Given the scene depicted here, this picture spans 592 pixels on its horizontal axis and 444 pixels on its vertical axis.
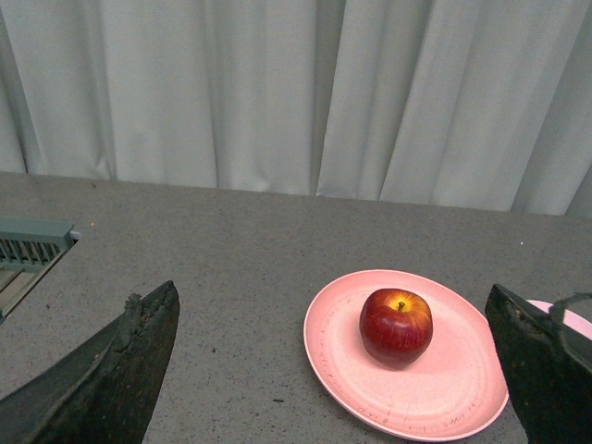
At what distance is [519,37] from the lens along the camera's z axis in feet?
1.906

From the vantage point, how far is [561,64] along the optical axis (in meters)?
0.597

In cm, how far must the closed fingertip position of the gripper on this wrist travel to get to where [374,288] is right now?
41.6

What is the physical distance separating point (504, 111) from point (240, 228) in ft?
1.659

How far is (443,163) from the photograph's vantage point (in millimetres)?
710

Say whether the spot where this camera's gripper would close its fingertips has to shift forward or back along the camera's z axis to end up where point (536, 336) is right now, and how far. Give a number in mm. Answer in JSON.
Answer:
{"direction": "back", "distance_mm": 22}

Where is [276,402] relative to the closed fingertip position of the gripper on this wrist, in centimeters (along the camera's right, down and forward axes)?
(-3.0, 16.0, 27.2)

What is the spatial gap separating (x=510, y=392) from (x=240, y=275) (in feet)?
1.538

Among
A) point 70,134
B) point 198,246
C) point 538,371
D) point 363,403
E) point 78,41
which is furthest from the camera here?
point 70,134

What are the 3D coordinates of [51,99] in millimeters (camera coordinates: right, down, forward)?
(-456, -239, 683)

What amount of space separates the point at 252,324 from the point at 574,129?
2.193 ft

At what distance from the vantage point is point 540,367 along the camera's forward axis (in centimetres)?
7.9

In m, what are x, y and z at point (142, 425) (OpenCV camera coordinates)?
(-0.034, 0.045, 0.083)

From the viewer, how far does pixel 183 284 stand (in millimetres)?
516

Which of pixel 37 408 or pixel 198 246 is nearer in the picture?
pixel 37 408

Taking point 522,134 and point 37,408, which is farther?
point 522,134

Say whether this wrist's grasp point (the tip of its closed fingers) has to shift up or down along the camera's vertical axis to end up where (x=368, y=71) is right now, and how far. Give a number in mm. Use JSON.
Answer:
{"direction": "up", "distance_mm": 279}

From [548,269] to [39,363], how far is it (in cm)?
72.0

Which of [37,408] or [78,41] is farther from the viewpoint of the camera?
[78,41]

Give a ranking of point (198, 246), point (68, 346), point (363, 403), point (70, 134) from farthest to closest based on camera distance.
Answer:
point (70, 134), point (198, 246), point (68, 346), point (363, 403)

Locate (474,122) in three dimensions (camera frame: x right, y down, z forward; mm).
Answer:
(322, -189, 659)

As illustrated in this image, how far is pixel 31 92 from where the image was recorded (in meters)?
0.670

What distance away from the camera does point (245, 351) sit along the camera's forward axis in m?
0.425

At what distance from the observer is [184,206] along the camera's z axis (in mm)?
694

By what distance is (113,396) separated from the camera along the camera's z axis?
70 mm

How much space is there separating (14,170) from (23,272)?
0.981 feet

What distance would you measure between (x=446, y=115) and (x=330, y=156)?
0.707 feet
